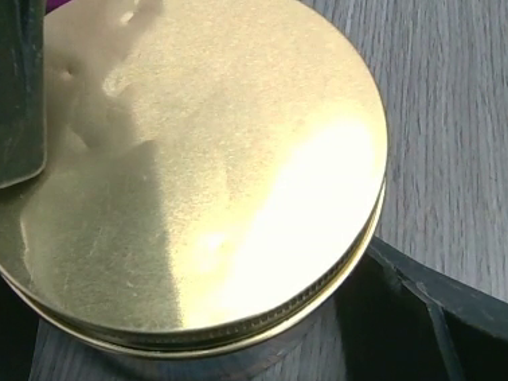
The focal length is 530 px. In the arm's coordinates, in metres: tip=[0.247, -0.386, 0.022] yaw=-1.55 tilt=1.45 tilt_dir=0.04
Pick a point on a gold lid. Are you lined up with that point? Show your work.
Gold lid: at (207, 187)
Going straight down, the gripper lands at: (192, 234)
Gap right in the image ≈ 0.010 m
Gap up in the image ≈ -0.020 m (measured in the arm's xy plane; from this camera angle, the point appears above the landing spot)
Image right, in the arm's axes = (cos(yaw), sin(yaw)) = (cos(-1.55), sin(-1.55)) = (0.021, -1.000)
Image up, in the arm's axes = (-sin(yaw), cos(yaw)) = (1.000, 0.021)
Move = gap right * image right + gap up * image up = 0.010 * (0.021, -1.000) + (-0.020) * (1.000, 0.021) = (-0.020, -0.010) m
New position = tip + move = (0.247, -0.386) + (-0.020, -0.010) = (0.227, -0.396) m
Distance to move = sqrt((-0.020)^2 + (-0.010)^2) = 0.022 m
Lined up (within 0.02 m)? 0.022 >= 0.02, so no
